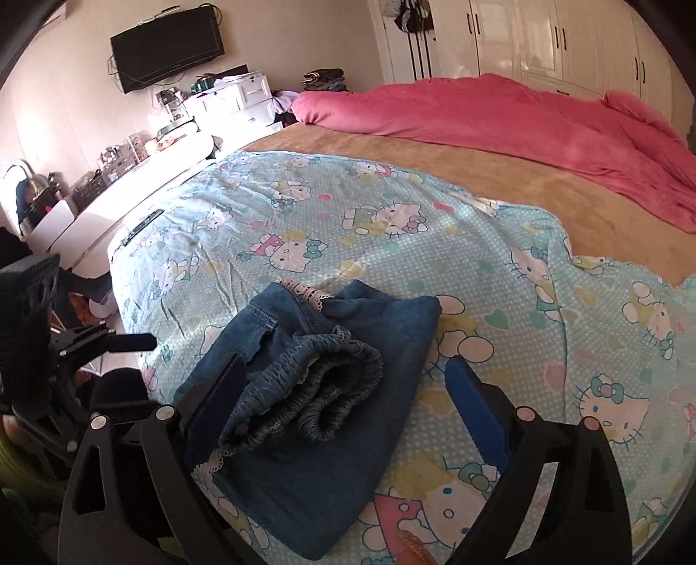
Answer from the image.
In the actual world, the point at (465,272) is how far from the point at (338,340)? Answer in a sentence.
The 3D distance between the point at (465,272) and the point at (338,340) comes to 18.1 centimetres.
In the actual world, the point at (337,141) is how far from the point at (563,242)? Answer in a sentence.
The 3D distance between the point at (337,141) and the point at (563,242) comes to 64.8 centimetres.
In the actual world, the point at (533,217) is how far from the point at (466,474)? Answer in a sentence.
The 3D distance between the point at (533,217) and the point at (466,474) comes to 34.0 centimetres.
I want to know how far the point at (465,272) is from the camera. Answer in a sentence.
The distance between the lens and the point at (465,272) is 28.1 centimetres.
Note to self: check how much farther the point at (337,141) is from the camera than the point at (563,242). Answer in a sentence.
The difference in camera distance, the point at (337,141) minus the point at (563,242), is 44.4 centimetres.
Which is closer: the point at (248,306), the point at (466,474)? Answer in a sentence.
From the camera's viewpoint, the closer of the point at (248,306) and the point at (466,474) is the point at (466,474).
The point at (338,340) or the point at (533,217), which one's closer? Answer in a sentence.
Measured from the camera, the closer of the point at (533,217) and the point at (338,340) is the point at (338,340).
